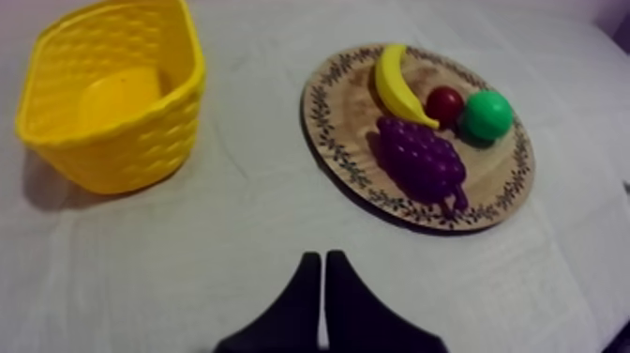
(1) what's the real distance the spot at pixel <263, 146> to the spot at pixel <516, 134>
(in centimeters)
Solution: 33.4cm
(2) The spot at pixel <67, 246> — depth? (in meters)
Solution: 0.312m
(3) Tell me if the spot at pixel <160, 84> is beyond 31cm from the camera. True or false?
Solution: true
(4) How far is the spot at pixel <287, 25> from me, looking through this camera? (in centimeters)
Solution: 56.7cm
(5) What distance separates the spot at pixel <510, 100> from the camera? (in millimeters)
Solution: 492mm
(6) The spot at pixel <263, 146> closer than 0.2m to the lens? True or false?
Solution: false
